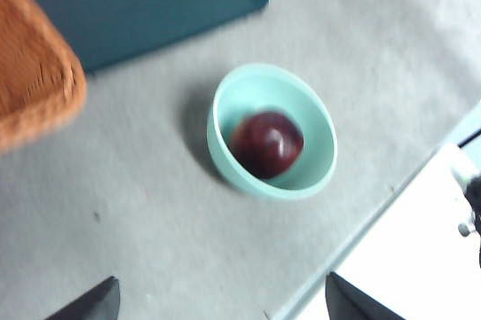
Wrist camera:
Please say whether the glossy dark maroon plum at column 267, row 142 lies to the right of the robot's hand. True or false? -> True
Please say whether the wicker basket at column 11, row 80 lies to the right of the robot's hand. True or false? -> False
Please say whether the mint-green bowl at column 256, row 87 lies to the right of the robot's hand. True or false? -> True
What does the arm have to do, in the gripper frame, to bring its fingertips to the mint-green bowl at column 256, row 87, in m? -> Right by 0.028 m, up by 0.029 m, forward by 0.276 m
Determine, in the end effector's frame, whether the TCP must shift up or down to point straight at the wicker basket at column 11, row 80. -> Up
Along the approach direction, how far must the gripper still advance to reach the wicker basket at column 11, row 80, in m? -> Approx. 0.192 m
